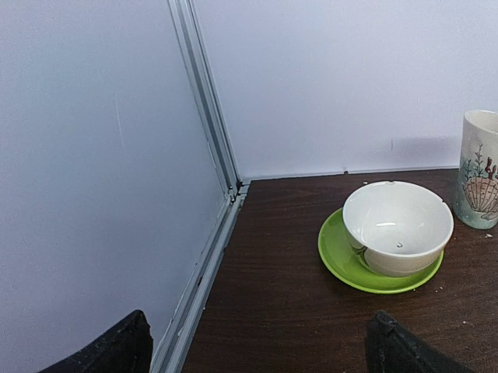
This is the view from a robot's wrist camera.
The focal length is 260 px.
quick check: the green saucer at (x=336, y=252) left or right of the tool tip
The answer is right.
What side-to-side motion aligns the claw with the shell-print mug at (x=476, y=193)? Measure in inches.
Maybe 10.6 in to the right.
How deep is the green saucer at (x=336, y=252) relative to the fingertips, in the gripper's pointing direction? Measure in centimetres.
Estimated 16.9 cm.
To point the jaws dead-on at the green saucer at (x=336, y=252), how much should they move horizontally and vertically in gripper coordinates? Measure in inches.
You'd move 3.5 in to the right and 3.6 in down.
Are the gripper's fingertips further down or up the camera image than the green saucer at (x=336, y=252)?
The gripper's fingertips are further down in the camera image.
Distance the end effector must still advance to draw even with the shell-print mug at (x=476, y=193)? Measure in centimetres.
16.2 cm forward.
